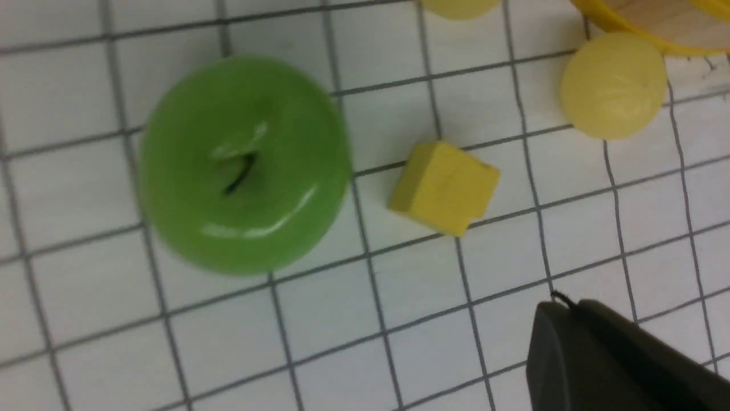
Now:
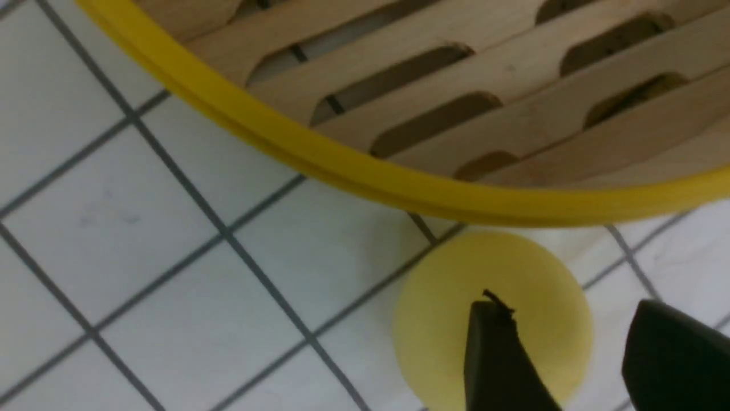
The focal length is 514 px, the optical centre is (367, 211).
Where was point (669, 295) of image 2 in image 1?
[683, 130]
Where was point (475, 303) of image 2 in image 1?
on the gripper
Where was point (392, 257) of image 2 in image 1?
[557, 42]
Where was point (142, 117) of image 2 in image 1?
out of view
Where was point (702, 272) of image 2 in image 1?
[703, 125]
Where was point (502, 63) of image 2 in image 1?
out of view
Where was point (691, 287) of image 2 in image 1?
[695, 130]
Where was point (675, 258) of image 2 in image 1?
[692, 111]
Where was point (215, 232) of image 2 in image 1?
out of view
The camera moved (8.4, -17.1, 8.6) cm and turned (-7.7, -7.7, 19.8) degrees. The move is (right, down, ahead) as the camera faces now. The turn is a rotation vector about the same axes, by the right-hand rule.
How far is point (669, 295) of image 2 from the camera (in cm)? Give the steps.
Match in image 1: (683, 130)
Lens distortion: small
With the camera's turn undone = (683, 130) rotated by (7.7, 7.7, -19.8) degrees = (737, -86)
Shift in y = -86 - 295 = -381 px
Pixels from centre = -86 - 211 = -297 px
Depth = (focal length · move down - pixels from centre · move ahead) / shift = (514 · (-17.1) - (-297) · 8.6) / (-381) = (-8789.4 - (-2554.2)) / (-381) = -6235.2 / (-381) = 16.4 cm
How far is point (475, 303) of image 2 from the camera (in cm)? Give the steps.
Match in image 1: it moves with the camera, so can't triangulate
Estimated depth ≈ 11.2 cm
